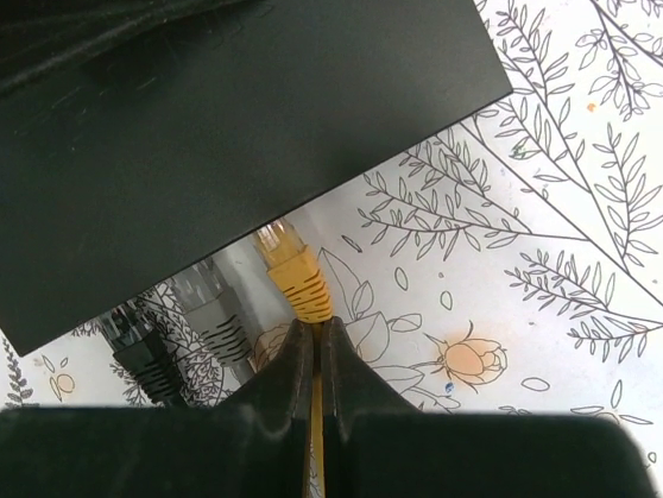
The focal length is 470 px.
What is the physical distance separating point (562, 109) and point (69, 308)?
152mm

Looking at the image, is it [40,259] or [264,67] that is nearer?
[264,67]

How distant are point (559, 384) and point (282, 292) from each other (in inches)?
3.63

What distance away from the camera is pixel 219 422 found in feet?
0.109

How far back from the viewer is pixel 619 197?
0.133m

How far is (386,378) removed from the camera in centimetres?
15.2

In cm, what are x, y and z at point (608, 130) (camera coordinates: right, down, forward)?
(7.7, -3.3, 13.0)

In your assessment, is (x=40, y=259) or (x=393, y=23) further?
(x=40, y=259)

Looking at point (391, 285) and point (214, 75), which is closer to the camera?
point (214, 75)

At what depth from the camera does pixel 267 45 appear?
0.112 meters

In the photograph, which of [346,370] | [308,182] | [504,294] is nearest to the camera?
[346,370]

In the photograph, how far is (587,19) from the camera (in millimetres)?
126

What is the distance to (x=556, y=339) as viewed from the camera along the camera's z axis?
0.143 meters

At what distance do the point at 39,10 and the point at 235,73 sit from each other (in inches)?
1.72

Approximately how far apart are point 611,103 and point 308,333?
0.103 meters

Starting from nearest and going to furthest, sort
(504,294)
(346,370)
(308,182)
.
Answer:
(346,370) → (308,182) → (504,294)

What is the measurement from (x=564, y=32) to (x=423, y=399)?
4.53 inches

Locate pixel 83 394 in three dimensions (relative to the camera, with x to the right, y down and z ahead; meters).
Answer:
(-0.092, 0.054, 0.169)

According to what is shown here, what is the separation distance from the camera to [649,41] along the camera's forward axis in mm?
125

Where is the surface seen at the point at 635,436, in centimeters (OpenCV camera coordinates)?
(9.6, 5.9, 14.5)

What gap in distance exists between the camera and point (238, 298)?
0.500 ft

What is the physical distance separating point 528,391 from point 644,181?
2.78 inches

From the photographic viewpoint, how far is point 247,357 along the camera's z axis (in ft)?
0.496
